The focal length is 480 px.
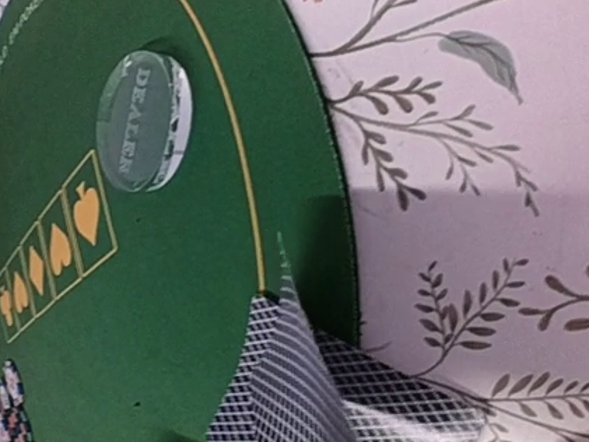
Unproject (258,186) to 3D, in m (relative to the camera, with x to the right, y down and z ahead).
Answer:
(-0.012, -0.011, 0.159)

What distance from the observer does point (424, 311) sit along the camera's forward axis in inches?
4.92

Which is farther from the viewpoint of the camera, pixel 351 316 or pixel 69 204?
pixel 69 204

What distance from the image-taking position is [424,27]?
0.122m

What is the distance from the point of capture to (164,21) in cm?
18.9

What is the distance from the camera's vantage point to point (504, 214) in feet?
0.365

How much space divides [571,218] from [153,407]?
0.191m

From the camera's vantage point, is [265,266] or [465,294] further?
[265,266]

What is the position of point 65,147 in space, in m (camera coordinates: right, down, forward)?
(-0.131, -0.043, 0.251)

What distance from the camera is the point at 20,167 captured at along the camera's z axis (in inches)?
11.81

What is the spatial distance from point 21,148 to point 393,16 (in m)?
0.279

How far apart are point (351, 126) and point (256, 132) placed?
36mm

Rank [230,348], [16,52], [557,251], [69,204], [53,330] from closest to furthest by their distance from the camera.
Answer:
[557,251] → [230,348] → [69,204] → [53,330] → [16,52]

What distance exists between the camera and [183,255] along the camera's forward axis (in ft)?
0.604

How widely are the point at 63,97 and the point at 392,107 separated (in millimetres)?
208

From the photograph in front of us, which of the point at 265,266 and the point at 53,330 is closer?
the point at 265,266

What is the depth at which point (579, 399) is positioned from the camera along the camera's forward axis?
0.098 metres

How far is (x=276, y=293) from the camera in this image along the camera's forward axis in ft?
0.510

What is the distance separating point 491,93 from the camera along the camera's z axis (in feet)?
0.366

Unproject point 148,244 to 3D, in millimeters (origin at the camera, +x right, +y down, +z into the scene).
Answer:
(-63, 10, 199)

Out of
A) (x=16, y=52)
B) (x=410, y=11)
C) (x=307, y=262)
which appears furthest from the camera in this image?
(x=16, y=52)

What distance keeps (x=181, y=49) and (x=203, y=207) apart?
6.6 cm

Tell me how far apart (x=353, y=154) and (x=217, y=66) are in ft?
0.219
